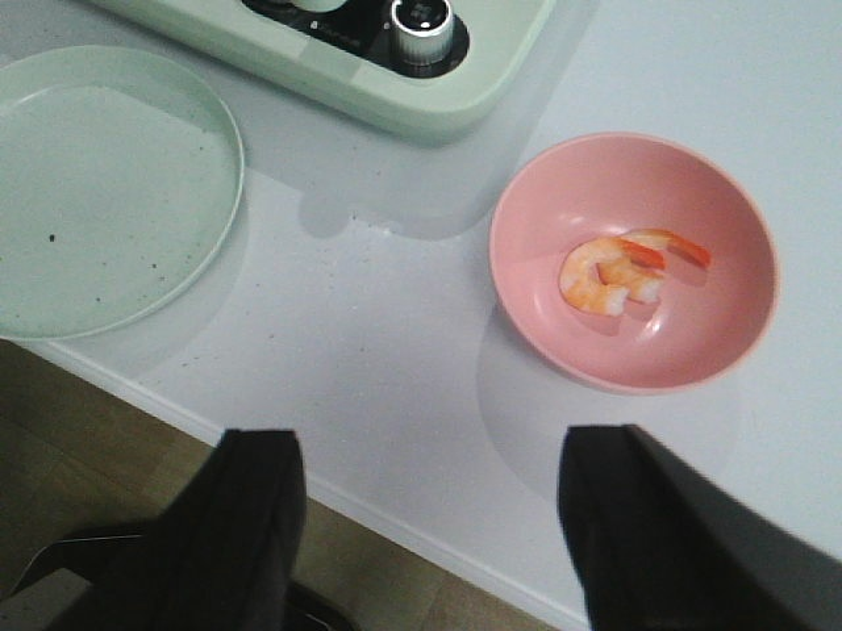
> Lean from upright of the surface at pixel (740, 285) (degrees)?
25
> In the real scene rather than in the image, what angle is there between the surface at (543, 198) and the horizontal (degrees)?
62
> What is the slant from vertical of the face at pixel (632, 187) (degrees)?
28
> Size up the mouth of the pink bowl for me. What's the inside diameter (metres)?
0.127
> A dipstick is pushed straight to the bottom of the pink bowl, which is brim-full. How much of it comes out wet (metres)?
0.049
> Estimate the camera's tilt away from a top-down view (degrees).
20
